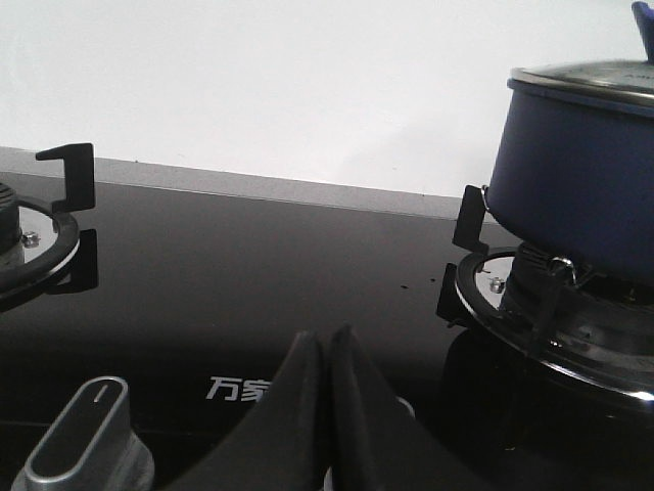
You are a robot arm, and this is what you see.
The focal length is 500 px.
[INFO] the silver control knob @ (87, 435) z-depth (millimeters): 155
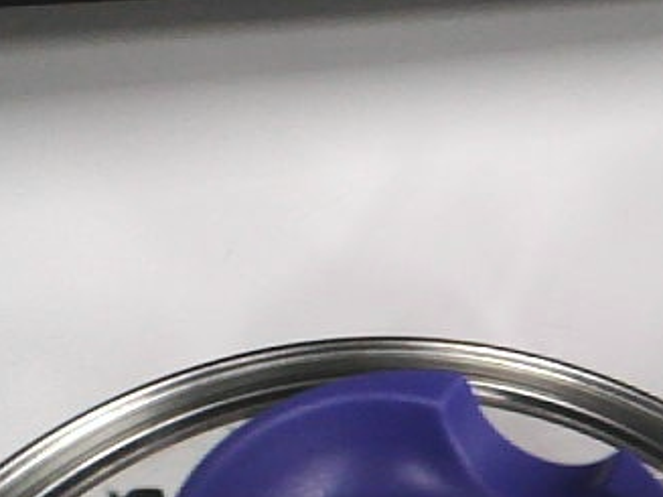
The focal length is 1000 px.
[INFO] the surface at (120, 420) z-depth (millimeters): 188
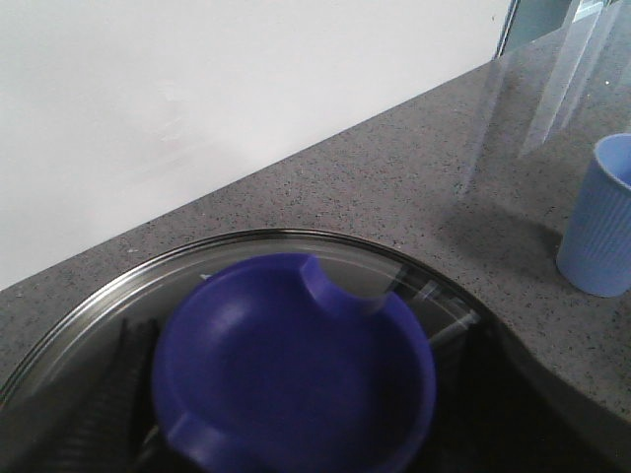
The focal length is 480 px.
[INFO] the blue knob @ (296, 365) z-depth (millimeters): 115
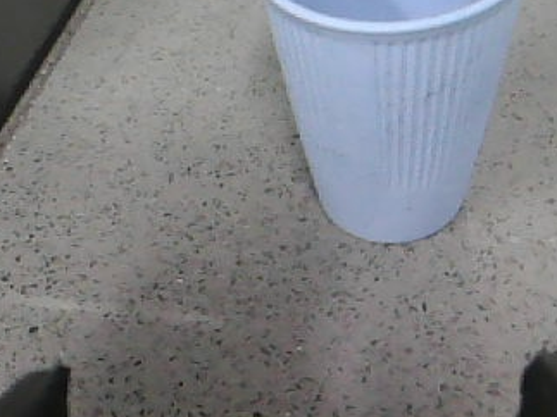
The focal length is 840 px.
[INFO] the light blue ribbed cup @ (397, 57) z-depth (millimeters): 228
